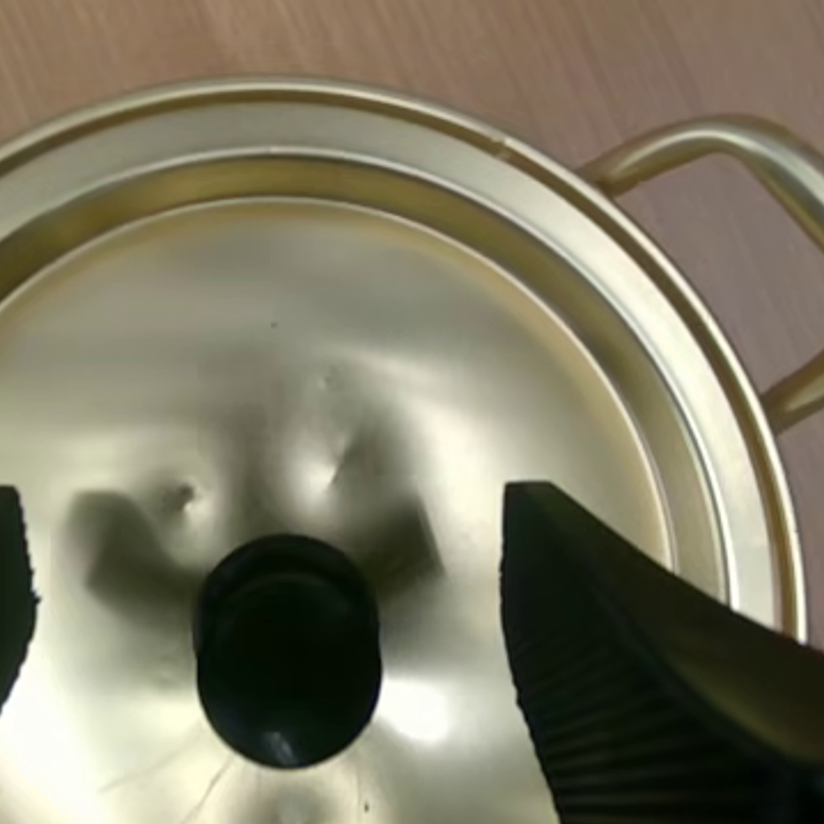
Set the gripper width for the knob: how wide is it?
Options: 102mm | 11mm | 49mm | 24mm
24mm
